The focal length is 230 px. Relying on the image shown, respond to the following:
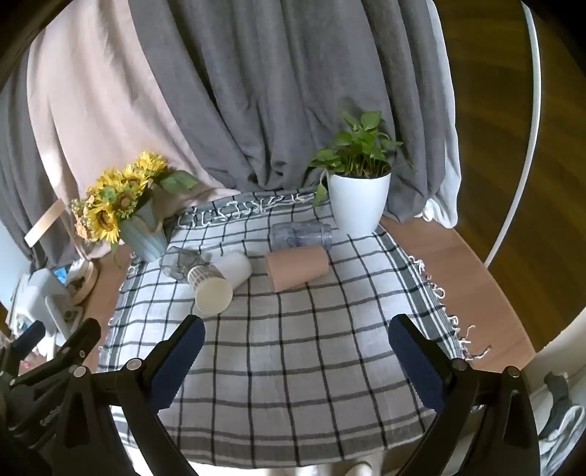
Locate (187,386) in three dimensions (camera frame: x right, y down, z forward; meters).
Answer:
(-0.178, 0.221, 0.290)

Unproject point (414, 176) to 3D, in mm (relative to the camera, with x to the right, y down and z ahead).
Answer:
(271, -172, 444)

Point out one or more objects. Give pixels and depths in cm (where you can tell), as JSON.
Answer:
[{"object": "houndstooth paper cup", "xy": [208, 289], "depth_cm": 36.4}, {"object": "tan paper cup", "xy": [296, 267], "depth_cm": 38.7}, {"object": "white plant pot", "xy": [356, 205], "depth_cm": 44.3}, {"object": "checked cloth", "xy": [293, 366], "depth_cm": 30.9}, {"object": "clear patterned glass", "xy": [300, 233]}, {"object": "sunflower vase", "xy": [143, 238], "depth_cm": 47.3}]

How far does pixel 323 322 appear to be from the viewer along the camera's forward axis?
1.181 ft

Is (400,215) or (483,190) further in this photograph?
(400,215)

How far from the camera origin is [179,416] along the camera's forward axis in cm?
24.8

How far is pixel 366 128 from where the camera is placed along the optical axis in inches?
15.43

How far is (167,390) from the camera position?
6.2 cm

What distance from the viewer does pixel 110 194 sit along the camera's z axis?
0.35 m

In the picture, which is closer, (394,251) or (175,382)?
(175,382)

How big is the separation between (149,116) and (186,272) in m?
0.41

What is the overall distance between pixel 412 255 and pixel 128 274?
2.371ft

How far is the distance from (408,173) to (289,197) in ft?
1.07

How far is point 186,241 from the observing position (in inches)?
22.49

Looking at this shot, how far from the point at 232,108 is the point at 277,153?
158mm

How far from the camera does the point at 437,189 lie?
463 mm

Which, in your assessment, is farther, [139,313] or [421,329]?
[139,313]

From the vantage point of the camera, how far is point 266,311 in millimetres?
389
